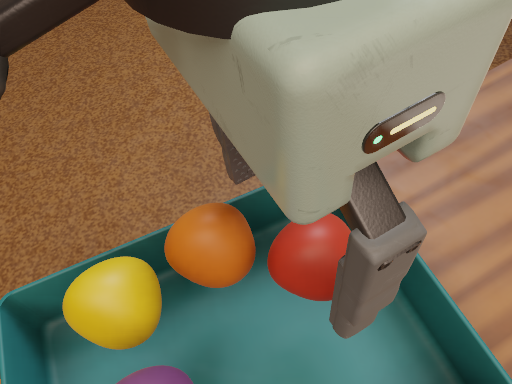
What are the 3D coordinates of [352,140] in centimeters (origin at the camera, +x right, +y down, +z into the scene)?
(1.7, -0.9, 7.5)

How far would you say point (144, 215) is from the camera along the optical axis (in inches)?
49.27

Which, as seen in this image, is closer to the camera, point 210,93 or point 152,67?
point 210,93

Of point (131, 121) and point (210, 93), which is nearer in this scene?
point (210, 93)

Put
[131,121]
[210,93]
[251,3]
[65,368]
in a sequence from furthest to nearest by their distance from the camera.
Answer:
1. [131,121]
2. [65,368]
3. [210,93]
4. [251,3]

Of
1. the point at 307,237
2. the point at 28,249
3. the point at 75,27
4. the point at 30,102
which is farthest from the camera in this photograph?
the point at 75,27

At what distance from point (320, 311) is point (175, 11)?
0.224 meters

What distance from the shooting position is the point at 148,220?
124.0 centimetres

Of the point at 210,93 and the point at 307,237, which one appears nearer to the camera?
the point at 210,93

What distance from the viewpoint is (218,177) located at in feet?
4.277

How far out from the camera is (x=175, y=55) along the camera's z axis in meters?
0.116

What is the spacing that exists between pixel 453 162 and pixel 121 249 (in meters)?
0.242

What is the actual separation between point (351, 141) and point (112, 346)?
0.542ft

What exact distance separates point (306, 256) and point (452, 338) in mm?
99

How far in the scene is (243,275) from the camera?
0.211 metres

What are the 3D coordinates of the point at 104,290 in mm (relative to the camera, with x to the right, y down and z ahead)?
(-66, 43, 186)

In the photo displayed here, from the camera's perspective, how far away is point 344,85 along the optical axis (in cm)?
6.2

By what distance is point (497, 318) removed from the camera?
0.253 m

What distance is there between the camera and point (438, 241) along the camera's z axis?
28.3cm

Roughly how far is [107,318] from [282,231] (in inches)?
3.45

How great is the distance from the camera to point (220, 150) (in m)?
1.363

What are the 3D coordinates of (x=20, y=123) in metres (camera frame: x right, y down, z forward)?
(-0.838, -0.244, 1.517)

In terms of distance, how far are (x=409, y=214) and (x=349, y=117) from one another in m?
0.049
